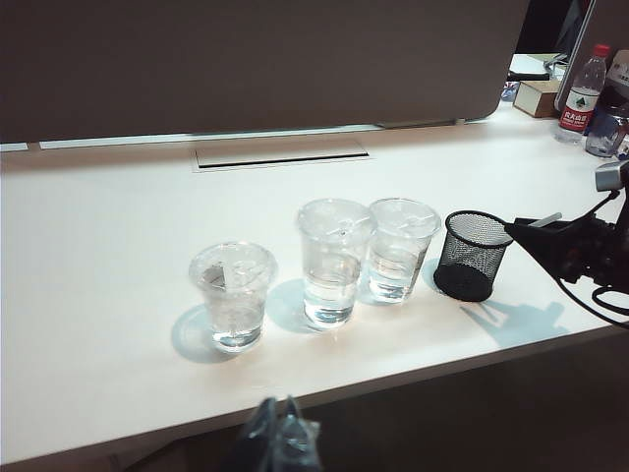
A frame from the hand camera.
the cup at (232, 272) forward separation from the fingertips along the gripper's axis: 36 cm
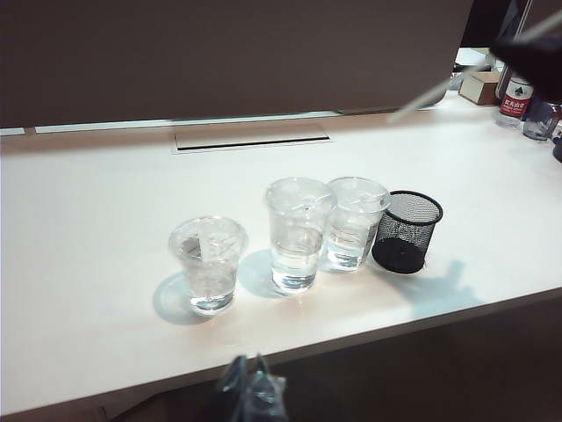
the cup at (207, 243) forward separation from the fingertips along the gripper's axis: 36 cm
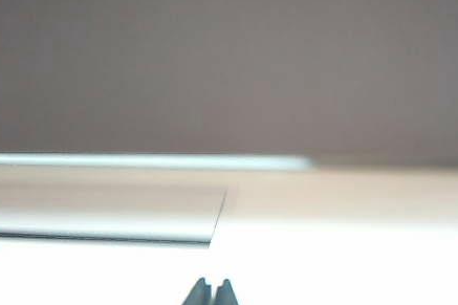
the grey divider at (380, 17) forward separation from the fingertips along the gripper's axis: 39 cm
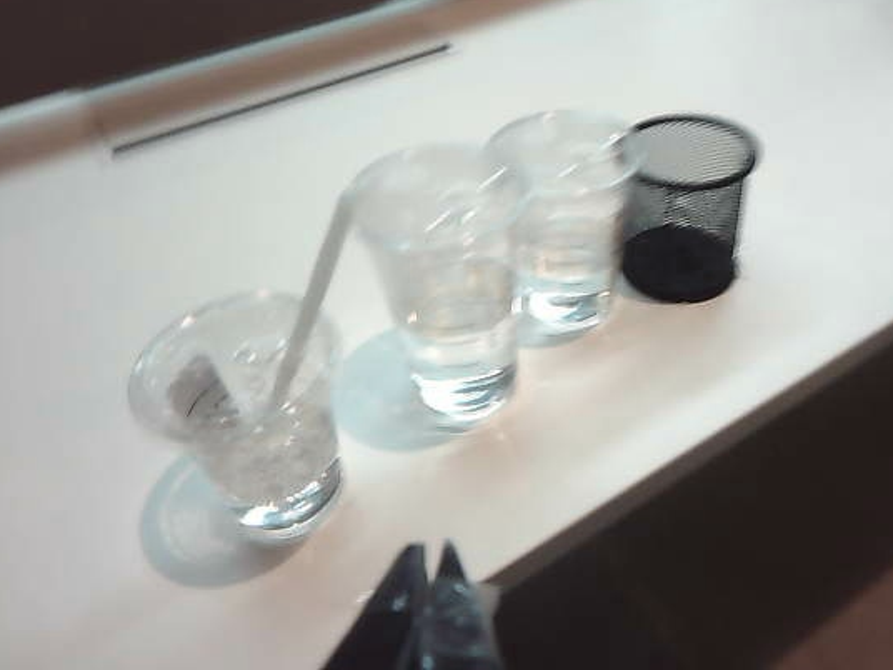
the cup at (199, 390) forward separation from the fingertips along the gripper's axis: 22 cm
